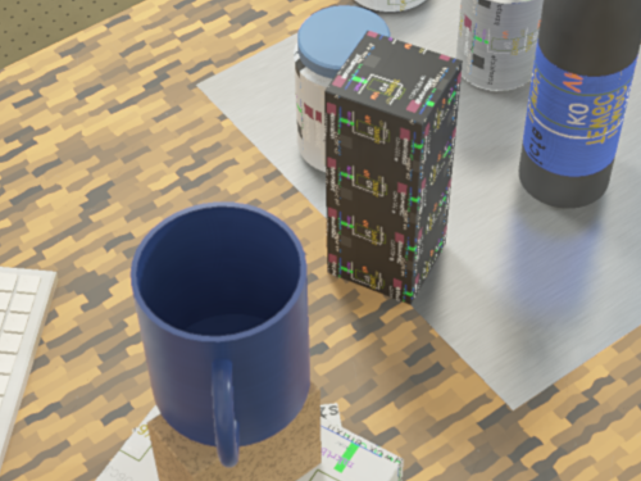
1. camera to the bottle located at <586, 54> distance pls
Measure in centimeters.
It's about 99.4 cm away.
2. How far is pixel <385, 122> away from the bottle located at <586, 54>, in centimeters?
The distance is about 17.5 cm.
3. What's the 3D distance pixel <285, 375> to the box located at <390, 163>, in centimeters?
It's about 27.9 cm.
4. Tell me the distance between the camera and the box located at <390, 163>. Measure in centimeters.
Maybe 95.2 cm.
